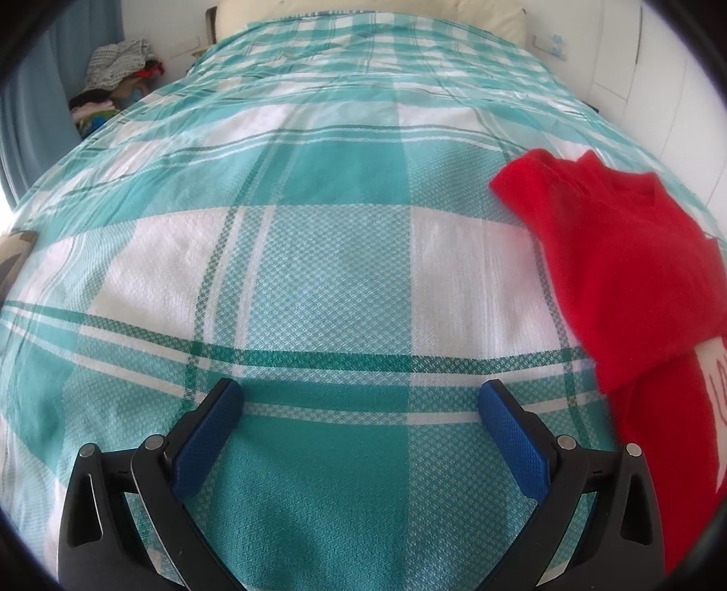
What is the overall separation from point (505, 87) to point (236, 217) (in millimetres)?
655

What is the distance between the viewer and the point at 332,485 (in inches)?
2.99

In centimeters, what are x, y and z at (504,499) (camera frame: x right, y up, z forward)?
(5.0, -6.8, 6.9)

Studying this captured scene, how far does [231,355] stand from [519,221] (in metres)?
0.160

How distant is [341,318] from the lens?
10.4 cm

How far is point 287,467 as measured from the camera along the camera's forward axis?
0.079m

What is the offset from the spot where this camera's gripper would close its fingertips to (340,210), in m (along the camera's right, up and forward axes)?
(-0.009, 0.079, 0.001)

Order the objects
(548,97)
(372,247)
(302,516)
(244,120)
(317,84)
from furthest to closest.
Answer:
(548,97)
(317,84)
(244,120)
(372,247)
(302,516)

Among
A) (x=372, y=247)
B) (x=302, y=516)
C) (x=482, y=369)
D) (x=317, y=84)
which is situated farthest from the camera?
(x=317, y=84)

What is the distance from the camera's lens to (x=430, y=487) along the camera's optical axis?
7.5 centimetres

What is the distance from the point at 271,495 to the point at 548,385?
0.112 m

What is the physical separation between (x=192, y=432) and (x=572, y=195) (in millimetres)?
229

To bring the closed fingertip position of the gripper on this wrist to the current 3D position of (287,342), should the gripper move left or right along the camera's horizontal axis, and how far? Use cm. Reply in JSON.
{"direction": "left", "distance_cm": 2.6}

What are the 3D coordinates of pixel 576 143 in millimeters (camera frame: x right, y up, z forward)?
(254, 185, 213)

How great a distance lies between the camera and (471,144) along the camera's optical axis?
0.165 metres

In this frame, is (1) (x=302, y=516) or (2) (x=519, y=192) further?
(2) (x=519, y=192)

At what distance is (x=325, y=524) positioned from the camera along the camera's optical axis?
0.068 meters

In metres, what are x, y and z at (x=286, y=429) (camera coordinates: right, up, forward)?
(-0.025, -0.044, 0.088)

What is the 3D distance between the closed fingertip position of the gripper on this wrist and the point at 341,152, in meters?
0.135

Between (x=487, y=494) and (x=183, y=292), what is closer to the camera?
(x=487, y=494)

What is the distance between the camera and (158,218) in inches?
5.35

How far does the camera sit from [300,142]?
17.3 cm

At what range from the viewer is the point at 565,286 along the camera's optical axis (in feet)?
0.353

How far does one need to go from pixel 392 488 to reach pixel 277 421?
4.5cm

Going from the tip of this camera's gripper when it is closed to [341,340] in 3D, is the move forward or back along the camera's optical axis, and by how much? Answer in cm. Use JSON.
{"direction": "back", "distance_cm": 3.1}

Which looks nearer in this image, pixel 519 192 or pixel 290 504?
pixel 290 504

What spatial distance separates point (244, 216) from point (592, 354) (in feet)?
0.603
